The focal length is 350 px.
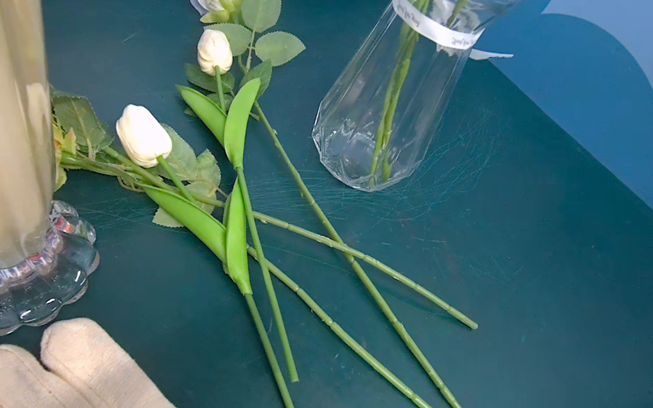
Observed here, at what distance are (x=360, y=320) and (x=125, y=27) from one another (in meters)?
0.354

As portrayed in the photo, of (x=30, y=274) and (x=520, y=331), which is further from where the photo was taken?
(x=520, y=331)

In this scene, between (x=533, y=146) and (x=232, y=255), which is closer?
(x=232, y=255)

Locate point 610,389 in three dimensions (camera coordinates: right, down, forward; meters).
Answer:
(0.243, 0.150, 0.323)

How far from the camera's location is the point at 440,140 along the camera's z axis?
17.15 inches

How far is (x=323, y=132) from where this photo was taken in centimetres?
33.2

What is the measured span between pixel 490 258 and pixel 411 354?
0.463 feet

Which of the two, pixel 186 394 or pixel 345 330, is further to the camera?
pixel 345 330

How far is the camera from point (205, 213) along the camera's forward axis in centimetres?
24.3

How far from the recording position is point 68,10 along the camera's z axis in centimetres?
33.6

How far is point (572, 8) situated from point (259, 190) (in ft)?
1.805

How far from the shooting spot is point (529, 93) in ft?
2.046

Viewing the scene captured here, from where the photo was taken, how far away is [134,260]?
0.750 ft

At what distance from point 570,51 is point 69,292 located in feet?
2.265

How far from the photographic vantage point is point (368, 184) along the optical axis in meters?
0.338

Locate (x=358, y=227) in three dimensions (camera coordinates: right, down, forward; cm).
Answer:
(2.7, 2.1, 31.7)

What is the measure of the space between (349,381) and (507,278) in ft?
0.643

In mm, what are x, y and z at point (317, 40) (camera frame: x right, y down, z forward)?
(-14, -195, 461)

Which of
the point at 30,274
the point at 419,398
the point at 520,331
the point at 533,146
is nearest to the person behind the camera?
the point at 30,274

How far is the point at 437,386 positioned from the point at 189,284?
0.192 meters

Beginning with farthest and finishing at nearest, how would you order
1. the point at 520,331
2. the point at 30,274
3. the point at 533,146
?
the point at 533,146, the point at 520,331, the point at 30,274

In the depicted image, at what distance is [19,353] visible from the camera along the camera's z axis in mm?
170

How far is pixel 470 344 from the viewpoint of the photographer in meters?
0.294
